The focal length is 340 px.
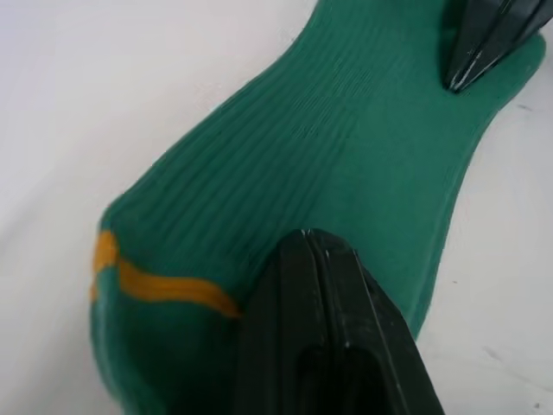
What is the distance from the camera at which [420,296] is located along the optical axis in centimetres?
9.9

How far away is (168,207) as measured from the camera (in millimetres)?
86

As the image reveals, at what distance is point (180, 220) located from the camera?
0.09 meters

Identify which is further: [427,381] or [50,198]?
[50,198]

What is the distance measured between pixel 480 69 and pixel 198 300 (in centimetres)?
13.0

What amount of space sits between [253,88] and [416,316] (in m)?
0.09

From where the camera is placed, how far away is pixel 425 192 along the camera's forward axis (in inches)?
4.37

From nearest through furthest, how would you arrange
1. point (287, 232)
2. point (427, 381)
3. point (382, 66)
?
point (427, 381), point (287, 232), point (382, 66)

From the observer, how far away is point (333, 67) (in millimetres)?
125

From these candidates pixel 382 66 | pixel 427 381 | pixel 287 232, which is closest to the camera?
pixel 427 381

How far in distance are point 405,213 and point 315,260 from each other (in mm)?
48

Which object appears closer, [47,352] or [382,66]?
[47,352]

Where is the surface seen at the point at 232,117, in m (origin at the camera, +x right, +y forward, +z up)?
(-0.014, 0.105, 0.028)

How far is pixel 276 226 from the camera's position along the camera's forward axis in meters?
0.10

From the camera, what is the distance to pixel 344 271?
68 mm

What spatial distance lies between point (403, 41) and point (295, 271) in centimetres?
11.4

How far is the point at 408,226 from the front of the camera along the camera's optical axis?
0.10 m

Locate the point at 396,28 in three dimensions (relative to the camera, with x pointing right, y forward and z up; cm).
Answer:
(4.9, 13.7, 7.3)

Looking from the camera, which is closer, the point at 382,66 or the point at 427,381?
the point at 427,381

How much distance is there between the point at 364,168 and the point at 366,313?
0.06 m

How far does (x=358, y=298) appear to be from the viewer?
0.06m

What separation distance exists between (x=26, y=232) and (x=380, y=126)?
0.415ft

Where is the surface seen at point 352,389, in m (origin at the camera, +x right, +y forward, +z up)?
(0.012, 0.055, -0.030)
